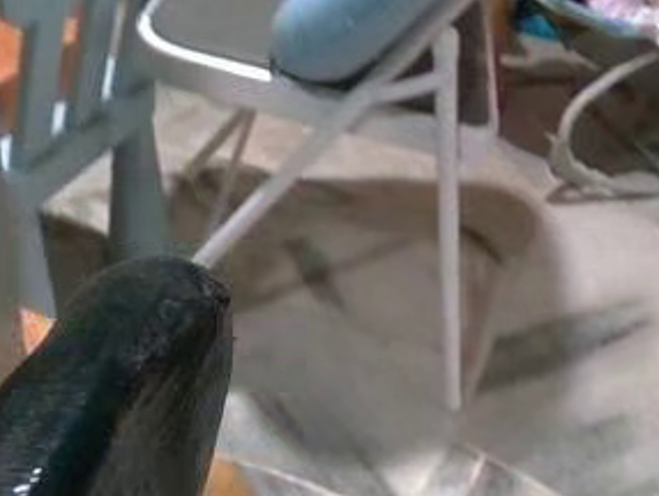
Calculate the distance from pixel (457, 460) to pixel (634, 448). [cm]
24.8 cm
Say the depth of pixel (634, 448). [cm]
117.3 cm
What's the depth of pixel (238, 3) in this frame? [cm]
104.5 cm
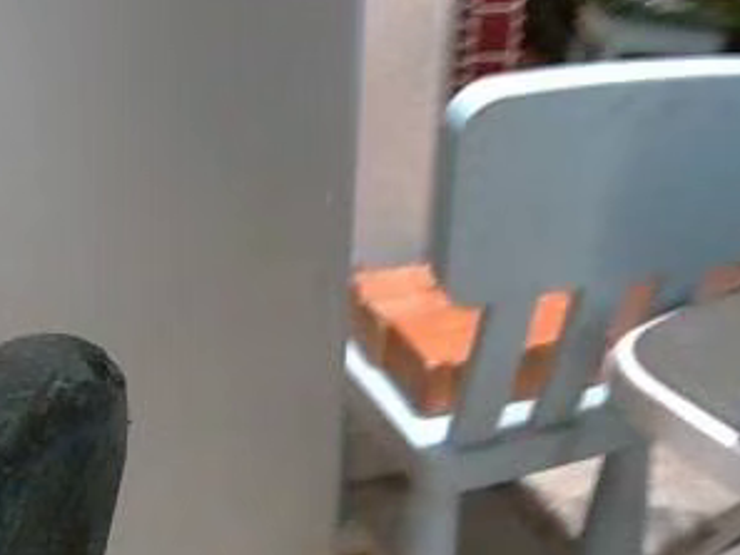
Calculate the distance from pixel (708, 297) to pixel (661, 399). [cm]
18.1 cm
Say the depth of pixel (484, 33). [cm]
106.5 cm
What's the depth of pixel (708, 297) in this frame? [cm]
93.3 cm
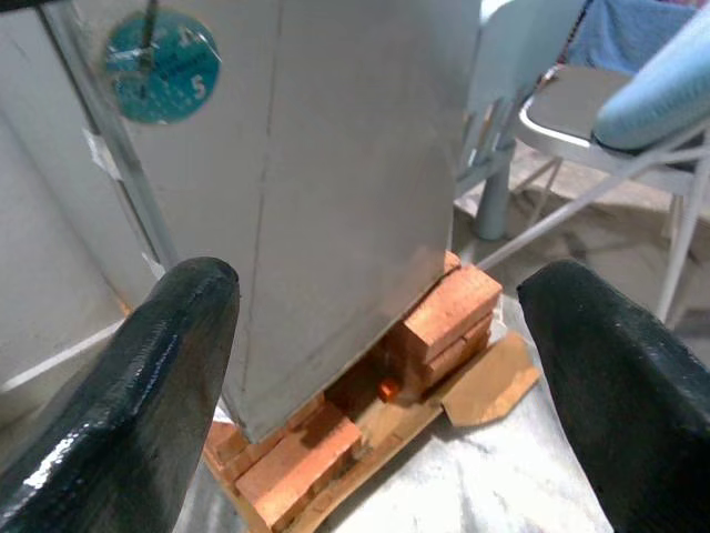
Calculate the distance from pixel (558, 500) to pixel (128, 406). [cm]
89.4 cm
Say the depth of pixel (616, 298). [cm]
7.7 cm
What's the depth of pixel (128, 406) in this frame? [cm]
5.8 cm
